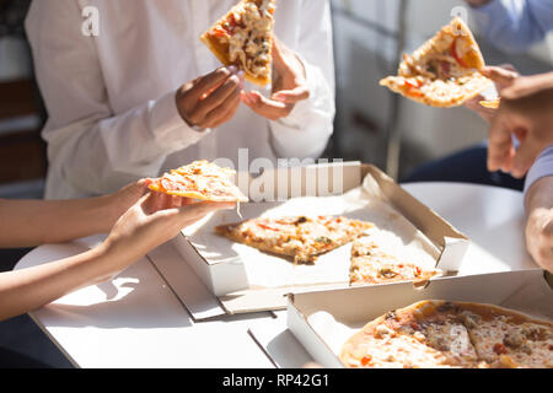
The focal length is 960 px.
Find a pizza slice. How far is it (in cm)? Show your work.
Pixel: (295, 235)
Edge pixels: (219, 233), (371, 226)
Size in pixels = √((371 − 219)² + (233 − 226)²) = 152 px
Real size ≈ 23.0 cm
Distance from the camera = focal length × real size ÷ size in pixels = 960 × 23.0 ÷ 152 = 145.3 cm
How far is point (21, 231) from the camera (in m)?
1.421
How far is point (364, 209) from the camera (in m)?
1.549
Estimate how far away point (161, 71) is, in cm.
170.1
